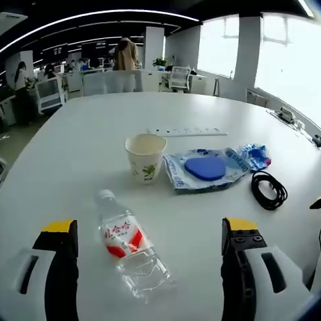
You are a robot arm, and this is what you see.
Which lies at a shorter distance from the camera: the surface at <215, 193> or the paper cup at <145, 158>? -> The paper cup at <145, 158>
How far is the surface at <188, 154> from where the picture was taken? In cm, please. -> Around 34.7 centimetres
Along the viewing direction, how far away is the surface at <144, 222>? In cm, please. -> Around 20.8 centimetres
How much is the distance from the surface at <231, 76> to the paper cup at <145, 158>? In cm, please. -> Around 338.1 centimetres
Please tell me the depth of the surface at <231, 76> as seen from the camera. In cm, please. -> Around 247.5 centimetres
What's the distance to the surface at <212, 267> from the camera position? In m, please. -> Around 0.153 metres
